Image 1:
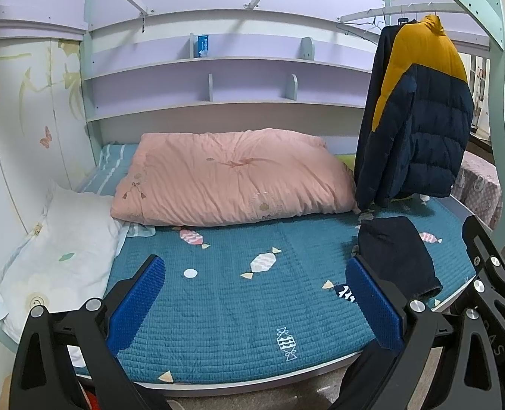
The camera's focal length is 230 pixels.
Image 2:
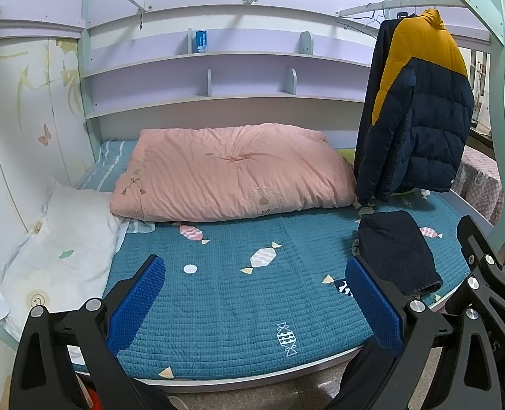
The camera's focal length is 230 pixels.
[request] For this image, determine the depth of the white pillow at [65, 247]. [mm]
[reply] ~569 mm
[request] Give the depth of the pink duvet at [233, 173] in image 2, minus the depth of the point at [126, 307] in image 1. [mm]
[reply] 738 mm
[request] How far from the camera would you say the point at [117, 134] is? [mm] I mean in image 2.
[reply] ~1176 mm
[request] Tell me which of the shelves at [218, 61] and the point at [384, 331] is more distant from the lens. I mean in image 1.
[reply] the shelves at [218, 61]
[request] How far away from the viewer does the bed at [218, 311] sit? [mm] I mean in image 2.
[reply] ~573 mm
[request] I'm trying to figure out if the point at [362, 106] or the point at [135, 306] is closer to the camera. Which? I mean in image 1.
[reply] the point at [135, 306]
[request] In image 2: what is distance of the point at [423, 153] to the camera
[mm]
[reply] ~707 mm
